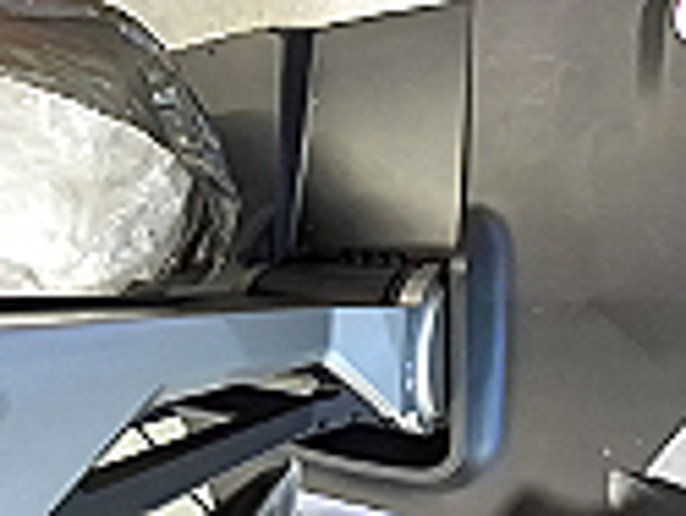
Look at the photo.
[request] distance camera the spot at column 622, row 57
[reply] 34.8 centimeters
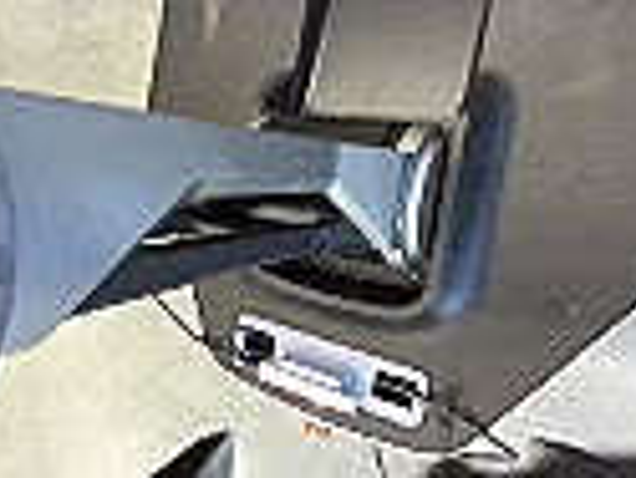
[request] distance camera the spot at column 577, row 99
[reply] 35.9 centimeters
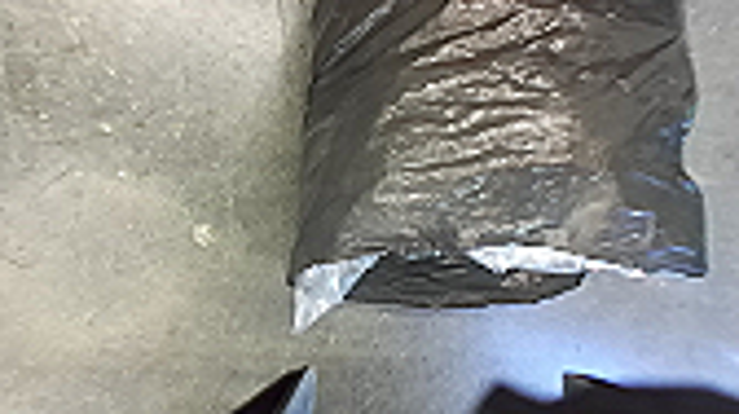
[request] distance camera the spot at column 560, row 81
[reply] 19.7 centimeters
